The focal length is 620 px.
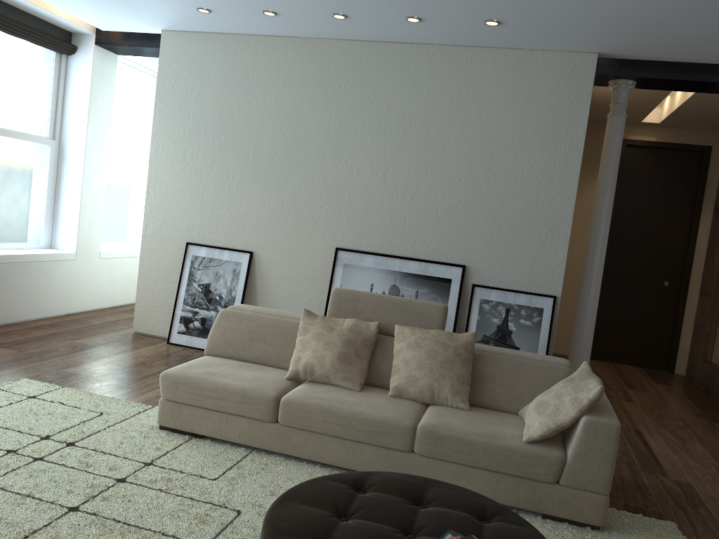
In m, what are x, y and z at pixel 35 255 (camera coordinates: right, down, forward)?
(-3.22, -0.14, 6.19)

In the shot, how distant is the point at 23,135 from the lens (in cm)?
625

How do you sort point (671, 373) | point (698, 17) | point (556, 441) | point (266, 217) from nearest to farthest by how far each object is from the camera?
point (556, 441) → point (698, 17) → point (266, 217) → point (671, 373)

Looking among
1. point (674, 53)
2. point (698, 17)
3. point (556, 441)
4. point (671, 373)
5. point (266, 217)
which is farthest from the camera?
point (671, 373)

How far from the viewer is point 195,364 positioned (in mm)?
3905

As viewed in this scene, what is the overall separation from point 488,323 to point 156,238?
10.9 ft

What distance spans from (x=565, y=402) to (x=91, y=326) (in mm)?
4882

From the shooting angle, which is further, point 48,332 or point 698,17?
point 48,332

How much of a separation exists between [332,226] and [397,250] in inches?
25.2

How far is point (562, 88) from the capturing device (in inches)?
202

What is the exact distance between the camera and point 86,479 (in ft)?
9.84

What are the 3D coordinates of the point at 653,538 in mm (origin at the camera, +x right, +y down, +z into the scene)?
(1470, 1347, 3115)

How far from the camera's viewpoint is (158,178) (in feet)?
20.1

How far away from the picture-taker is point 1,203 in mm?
6105

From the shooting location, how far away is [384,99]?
5516mm

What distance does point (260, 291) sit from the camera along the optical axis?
5907 millimetres

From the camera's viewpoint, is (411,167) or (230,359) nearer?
(230,359)

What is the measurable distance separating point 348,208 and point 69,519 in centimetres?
361

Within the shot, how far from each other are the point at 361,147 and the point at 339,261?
1041 millimetres

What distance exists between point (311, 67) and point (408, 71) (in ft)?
2.95

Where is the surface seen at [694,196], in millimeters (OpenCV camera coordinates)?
(4112, -900, 7636)

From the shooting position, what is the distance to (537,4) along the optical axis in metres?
4.18

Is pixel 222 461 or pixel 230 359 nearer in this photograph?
pixel 222 461
